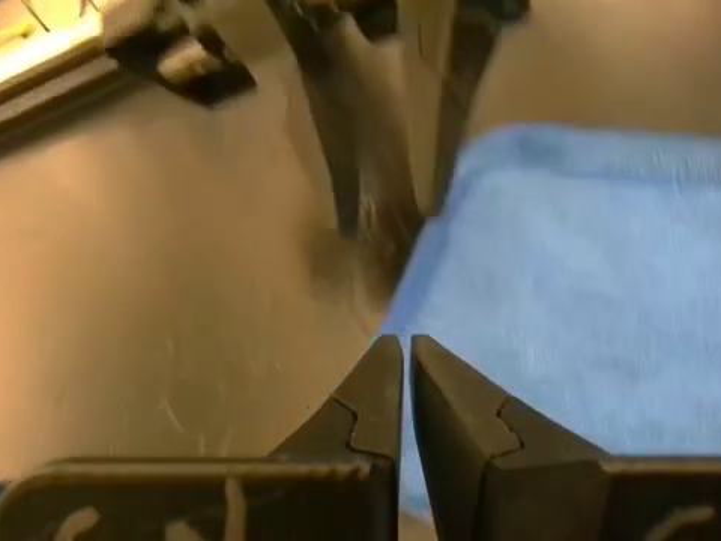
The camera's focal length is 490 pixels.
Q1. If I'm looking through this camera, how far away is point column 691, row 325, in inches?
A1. 5.6

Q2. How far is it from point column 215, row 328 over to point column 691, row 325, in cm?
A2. 17.0

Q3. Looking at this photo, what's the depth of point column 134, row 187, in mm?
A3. 278

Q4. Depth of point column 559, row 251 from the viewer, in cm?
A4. 16.9

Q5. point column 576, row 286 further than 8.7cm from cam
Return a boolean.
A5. true

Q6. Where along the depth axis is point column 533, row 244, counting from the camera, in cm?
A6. 17.4

